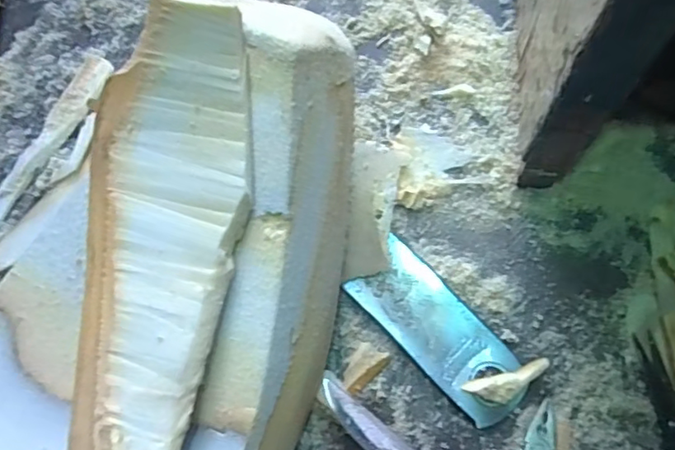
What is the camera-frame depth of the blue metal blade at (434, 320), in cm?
54.7
